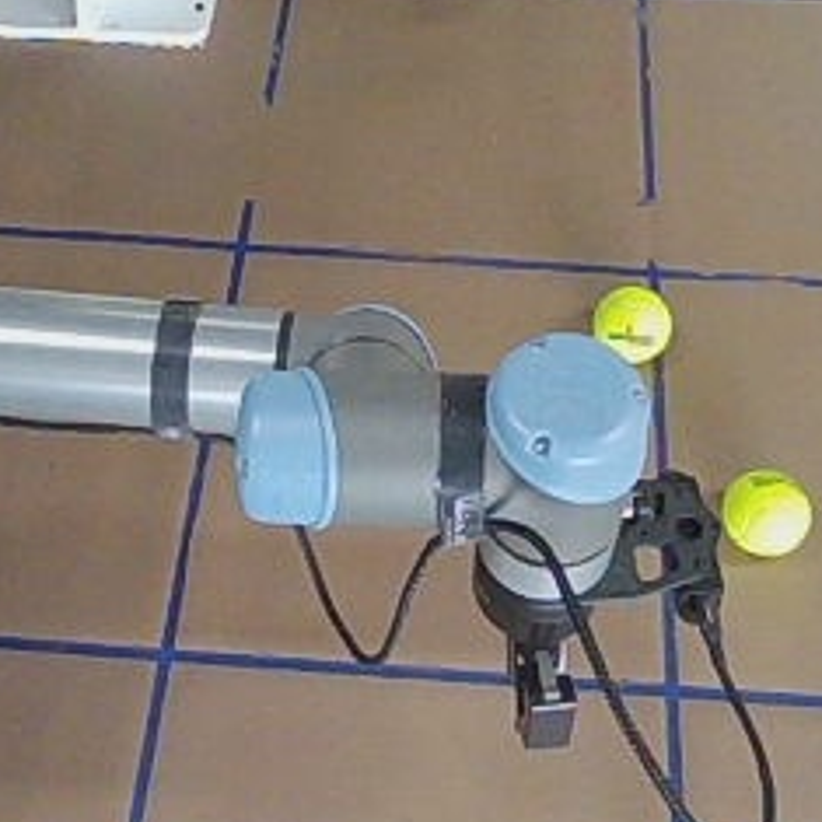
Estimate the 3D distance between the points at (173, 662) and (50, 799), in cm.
13.1
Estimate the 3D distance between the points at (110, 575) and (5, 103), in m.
0.557
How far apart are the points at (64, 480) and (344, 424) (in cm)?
58.2
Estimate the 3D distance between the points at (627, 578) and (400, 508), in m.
0.161
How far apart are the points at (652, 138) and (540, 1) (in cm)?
23.0
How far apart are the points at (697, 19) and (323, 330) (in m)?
0.862
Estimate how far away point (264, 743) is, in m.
0.982
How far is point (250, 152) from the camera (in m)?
1.323
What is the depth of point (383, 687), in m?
1.004
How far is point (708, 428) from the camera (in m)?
1.138
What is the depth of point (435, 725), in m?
0.987
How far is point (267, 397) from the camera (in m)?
0.608
